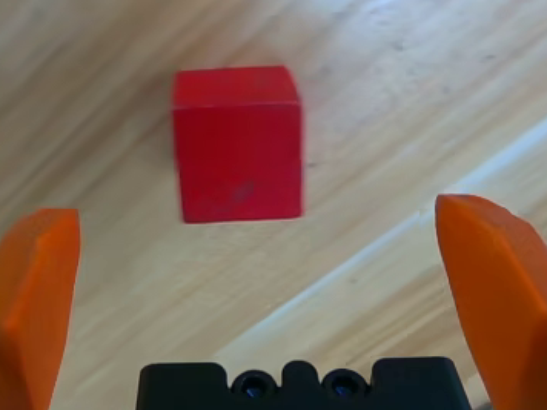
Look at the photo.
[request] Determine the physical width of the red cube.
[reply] I'd put it at 3.9 cm.
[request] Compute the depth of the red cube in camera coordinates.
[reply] About 18.3 cm.
